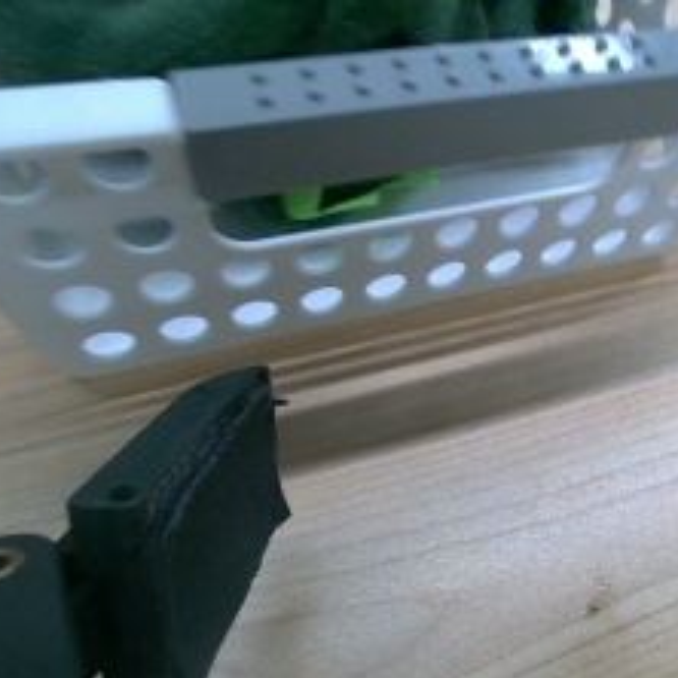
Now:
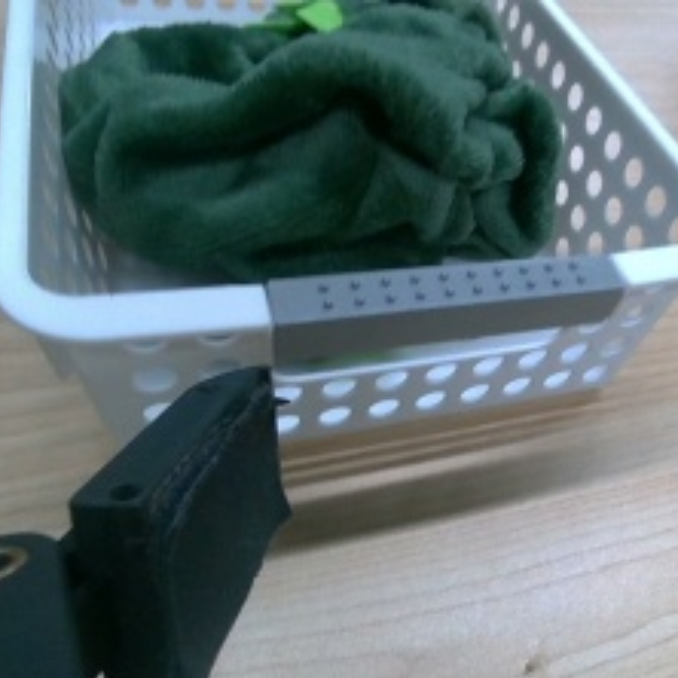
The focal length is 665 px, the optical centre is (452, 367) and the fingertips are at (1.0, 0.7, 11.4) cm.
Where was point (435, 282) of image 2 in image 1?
[431, 67]
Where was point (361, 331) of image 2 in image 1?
[324, 144]
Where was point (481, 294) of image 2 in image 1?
[502, 82]
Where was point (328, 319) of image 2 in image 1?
[268, 122]
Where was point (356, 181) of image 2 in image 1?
out of view
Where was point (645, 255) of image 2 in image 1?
out of view
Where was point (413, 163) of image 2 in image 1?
out of view
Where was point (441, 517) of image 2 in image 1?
[469, 424]
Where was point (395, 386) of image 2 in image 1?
[397, 255]
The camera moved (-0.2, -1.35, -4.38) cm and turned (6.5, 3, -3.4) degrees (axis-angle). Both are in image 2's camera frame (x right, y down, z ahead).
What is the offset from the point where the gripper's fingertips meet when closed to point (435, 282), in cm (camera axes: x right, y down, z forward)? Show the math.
Match in image 1: (431, 67)
Lens distortion: small
With the camera's turn undone = (431, 67) rotated by (-6.5, -3, 3.4) degrees = (413, 151)
Shift in y = 151 - 282 = -131 px
Pixels from centre = 151 - 367 = -216 px
Depth = (focal length × move down - pixels from centre × move ahead) / shift = (665 × (-1.35) - (-216) × (-4.38)) / (-131) = (-897.75 - 946.08) / (-131) = -1843.83 / (-131) = 14.1 cm
Right of the camera = (x - centre x) × depth / focal length = (435 - 452) × 14.1 / 665 = -0.4 cm
Down from the camera = (y - centre y) × depth / focal length = (282 - 367) × 14.1 / 665 = -1.8 cm
From the fingertips = (right, down, depth) - fingertips = (-0.4, -1.8, 14.1) - (1.0, 0.7, 11.4) = (-1.4, -2.5, 2.7) cm
If I closed now, would that point be between the fingertips? no
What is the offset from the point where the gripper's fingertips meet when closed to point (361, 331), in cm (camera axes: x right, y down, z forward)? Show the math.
Match in image 1: (324, 144)
Lens distortion: small
With the camera's turn undone = (324, 144) rotated by (-6.5, -3, 3.4) degrees = (303, 215)
Shift in y = 215 - 331 = -116 px
Pixels from centre = 215 - 367 = -152 px
Depth = (focal length × move down - pixels from centre × move ahead) / shift = (665 × (-1.35) - (-152) × (-4.38)) / (-116) = (-897.75 - 665.76) / (-116) = -1563.51 / (-116) = 13.5 cm
Right of the camera = (x - centre x) × depth / focal length = (361 - 452) × 13.5 / 665 = -1.8 cm
Down from the camera = (y - centre y) × depth / focal length = (331 - 367) × 13.5 / 665 = -0.7 cm
From the fingertips = (right, down, depth) - fingertips = (-1.8, -0.7, 13.5) - (1.0, 0.7, 11.4) = (-2.8, -1.4, 2.1) cm
If I closed now, would that point be between the fingertips? no
